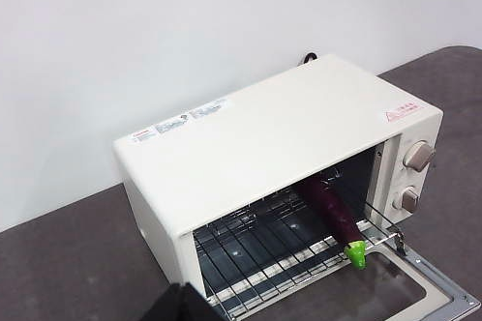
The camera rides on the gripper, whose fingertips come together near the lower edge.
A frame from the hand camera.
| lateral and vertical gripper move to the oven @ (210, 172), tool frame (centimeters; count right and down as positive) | 3, 7 |
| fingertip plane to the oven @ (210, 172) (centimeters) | 39 |
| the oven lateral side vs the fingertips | right |
